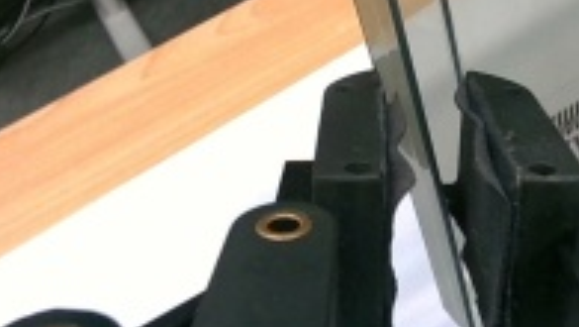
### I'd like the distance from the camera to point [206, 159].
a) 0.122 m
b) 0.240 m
b)

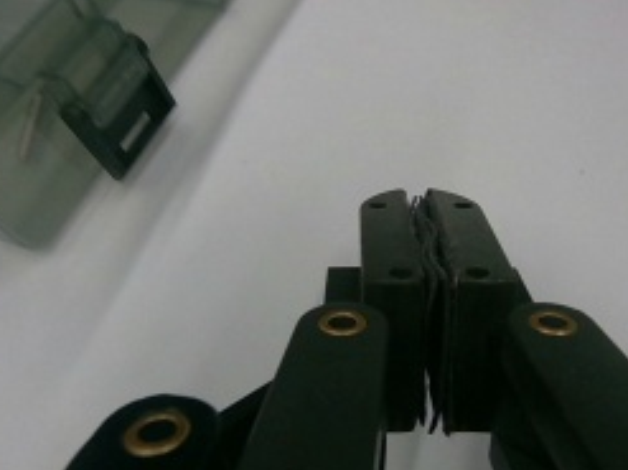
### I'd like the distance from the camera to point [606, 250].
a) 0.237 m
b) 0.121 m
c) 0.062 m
b)

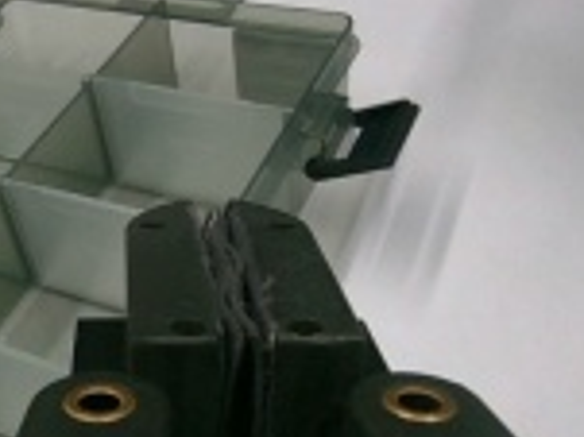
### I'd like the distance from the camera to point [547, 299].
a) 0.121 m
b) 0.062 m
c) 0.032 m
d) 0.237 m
d)

